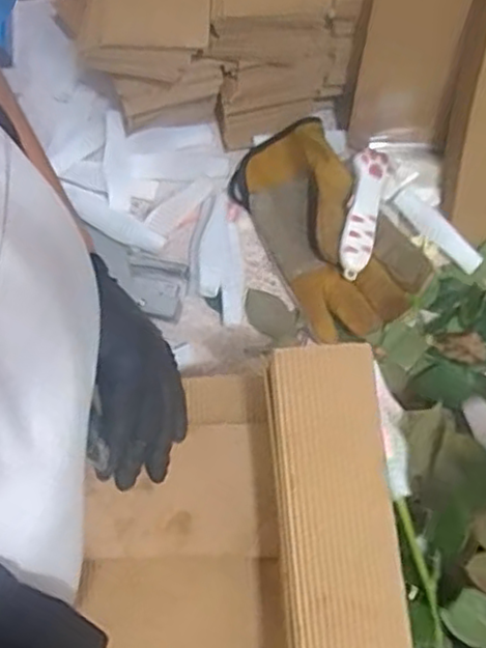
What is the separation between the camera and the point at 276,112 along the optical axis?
0.63 metres

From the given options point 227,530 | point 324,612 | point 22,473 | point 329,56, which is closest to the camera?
point 22,473

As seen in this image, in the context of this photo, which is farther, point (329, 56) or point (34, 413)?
point (329, 56)

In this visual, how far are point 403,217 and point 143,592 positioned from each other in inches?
14.56

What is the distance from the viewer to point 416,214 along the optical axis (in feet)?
2.04

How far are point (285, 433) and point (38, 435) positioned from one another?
0.14 metres

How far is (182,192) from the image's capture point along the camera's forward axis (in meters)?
0.63

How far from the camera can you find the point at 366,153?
1.997ft

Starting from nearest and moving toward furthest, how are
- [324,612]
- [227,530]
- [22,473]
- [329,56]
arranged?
[22,473], [324,612], [227,530], [329,56]

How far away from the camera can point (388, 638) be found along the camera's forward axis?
35.9 centimetres

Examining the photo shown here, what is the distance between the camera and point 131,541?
1.471ft

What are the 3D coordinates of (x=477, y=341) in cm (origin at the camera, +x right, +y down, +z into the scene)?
(19.4, 1.4, 60.2)

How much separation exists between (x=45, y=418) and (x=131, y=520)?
175 mm

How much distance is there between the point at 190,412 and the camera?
457mm

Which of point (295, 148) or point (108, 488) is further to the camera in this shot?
point (295, 148)

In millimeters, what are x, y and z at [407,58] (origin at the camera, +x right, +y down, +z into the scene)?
(140, -226, 607)

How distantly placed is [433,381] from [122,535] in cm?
28.1

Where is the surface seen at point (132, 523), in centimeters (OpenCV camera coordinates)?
(-6.9, 12.3, 45.0)

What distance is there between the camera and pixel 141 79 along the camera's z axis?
0.56 meters

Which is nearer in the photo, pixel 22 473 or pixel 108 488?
pixel 22 473

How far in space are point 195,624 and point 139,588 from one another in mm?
40

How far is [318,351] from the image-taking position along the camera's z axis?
1.295 feet

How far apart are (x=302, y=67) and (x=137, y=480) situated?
0.36 metres
